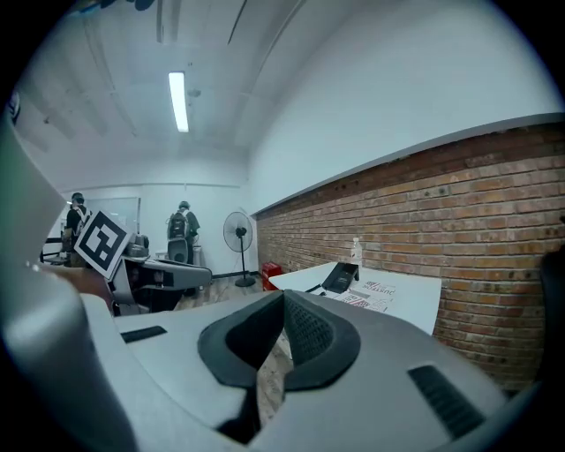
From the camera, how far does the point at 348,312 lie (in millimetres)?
71

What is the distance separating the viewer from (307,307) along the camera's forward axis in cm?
8.0

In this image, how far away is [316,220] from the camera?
1316 mm

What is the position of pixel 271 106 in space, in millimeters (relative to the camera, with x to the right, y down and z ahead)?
(-209, -2121, 1913)

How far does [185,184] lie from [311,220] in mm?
2896

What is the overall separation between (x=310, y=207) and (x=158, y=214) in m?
3.13

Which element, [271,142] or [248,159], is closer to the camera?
[271,142]

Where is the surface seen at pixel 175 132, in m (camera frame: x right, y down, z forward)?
(-2.432, -2.084, 2.155)

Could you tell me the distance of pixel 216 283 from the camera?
97.65 inches

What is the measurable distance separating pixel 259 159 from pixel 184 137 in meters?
1.99

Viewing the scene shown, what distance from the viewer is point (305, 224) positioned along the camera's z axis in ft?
4.87

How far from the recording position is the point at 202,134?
2.42 meters

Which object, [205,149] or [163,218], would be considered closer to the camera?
[163,218]

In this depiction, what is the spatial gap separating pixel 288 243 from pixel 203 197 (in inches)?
89.73

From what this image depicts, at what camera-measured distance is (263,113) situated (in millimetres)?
2070

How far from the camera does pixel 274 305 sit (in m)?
0.09

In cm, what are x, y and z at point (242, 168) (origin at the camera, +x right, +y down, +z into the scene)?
(-103.1, -144.2, 314.3)

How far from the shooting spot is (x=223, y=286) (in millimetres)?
2372

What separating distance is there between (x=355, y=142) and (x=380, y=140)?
0.599 feet

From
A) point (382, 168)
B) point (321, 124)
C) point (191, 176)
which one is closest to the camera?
point (382, 168)

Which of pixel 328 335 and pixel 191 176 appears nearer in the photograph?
pixel 328 335

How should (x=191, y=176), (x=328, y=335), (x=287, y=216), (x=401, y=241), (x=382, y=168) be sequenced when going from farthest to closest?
(x=191, y=176), (x=287, y=216), (x=382, y=168), (x=401, y=241), (x=328, y=335)

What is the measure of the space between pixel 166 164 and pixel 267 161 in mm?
2491
